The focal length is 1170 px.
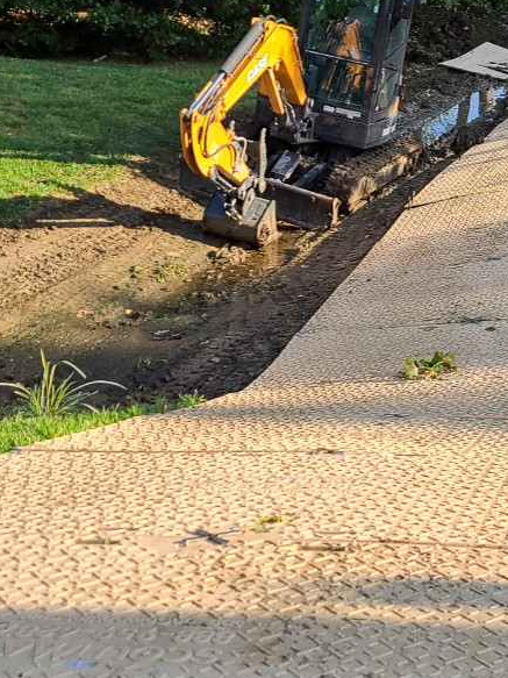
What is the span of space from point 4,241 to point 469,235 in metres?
4.46

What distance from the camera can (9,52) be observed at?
20.3 m

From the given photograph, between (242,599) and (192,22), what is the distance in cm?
1858

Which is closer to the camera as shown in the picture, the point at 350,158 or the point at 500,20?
the point at 350,158

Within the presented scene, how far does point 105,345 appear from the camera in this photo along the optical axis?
364 inches

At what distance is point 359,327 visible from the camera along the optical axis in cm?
839

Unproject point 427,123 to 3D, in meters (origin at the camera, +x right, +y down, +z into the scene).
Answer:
(2.54, -3.14, 17.24)

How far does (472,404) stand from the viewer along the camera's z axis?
6008 millimetres

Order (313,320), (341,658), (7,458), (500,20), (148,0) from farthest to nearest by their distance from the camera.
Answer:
(500,20)
(148,0)
(313,320)
(7,458)
(341,658)

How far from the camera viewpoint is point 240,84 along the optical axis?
1161 cm

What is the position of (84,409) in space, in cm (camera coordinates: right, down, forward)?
(-104, 44, 720)

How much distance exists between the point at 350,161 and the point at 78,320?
540 cm

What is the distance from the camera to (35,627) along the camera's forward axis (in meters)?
3.52

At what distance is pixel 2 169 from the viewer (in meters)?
13.1

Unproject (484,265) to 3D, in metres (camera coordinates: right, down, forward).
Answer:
(1.82, -0.58, 9.23)

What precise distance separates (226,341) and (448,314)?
6.34ft

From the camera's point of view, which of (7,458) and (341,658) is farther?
(7,458)

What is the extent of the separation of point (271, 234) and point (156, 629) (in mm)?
8722

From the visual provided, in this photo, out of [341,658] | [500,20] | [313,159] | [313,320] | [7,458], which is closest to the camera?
[341,658]

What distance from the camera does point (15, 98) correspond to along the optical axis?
1556cm

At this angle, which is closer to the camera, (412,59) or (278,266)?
(278,266)

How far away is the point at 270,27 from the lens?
474 inches

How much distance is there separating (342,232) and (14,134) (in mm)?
4394
